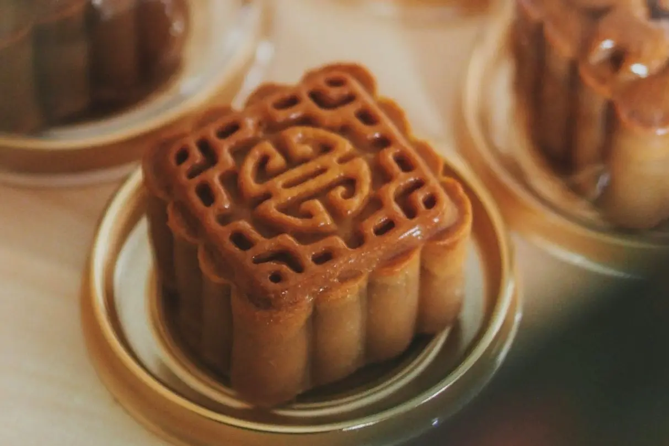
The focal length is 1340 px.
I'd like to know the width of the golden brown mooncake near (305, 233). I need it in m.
0.059 metres, roughly.
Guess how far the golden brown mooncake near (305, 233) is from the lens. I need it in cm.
Estimated at 26.4 centimetres.
